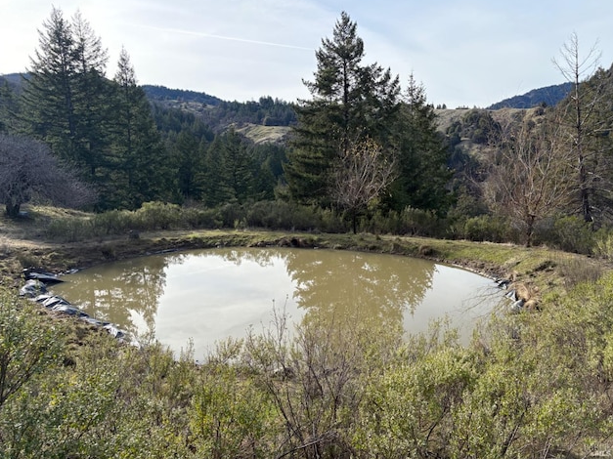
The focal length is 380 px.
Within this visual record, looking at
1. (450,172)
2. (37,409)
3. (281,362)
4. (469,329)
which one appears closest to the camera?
(37,409)

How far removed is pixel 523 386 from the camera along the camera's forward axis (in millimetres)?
3337

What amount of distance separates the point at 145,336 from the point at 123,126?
2617 cm

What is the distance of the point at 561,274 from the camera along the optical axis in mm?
9710

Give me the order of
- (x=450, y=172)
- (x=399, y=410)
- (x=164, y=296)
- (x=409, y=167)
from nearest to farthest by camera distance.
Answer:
(x=399, y=410) → (x=164, y=296) → (x=409, y=167) → (x=450, y=172)

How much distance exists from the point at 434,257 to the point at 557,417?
38.2ft

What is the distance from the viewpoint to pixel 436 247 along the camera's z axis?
14.5 meters

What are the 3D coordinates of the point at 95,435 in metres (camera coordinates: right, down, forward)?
(-1.41, 1.38, 2.56)

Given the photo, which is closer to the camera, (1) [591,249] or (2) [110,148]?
(1) [591,249]

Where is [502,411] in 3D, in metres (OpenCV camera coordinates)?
(1.58, 1.47, 3.10)

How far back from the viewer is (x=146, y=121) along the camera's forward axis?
28507 millimetres

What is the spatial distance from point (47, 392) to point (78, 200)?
1760 cm

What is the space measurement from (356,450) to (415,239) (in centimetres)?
1321

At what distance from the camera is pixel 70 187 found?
17.0 meters

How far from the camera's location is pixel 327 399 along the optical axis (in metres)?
3.60

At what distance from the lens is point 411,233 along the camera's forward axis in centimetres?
1757

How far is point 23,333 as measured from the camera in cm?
270

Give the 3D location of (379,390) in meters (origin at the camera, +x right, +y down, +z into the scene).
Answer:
(0.67, 1.47, 3.49)

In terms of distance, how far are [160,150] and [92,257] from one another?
18.1m

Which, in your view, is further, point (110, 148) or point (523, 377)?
point (110, 148)

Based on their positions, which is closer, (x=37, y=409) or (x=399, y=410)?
(x=37, y=409)

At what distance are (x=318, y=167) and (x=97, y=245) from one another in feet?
40.9

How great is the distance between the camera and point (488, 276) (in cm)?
1214
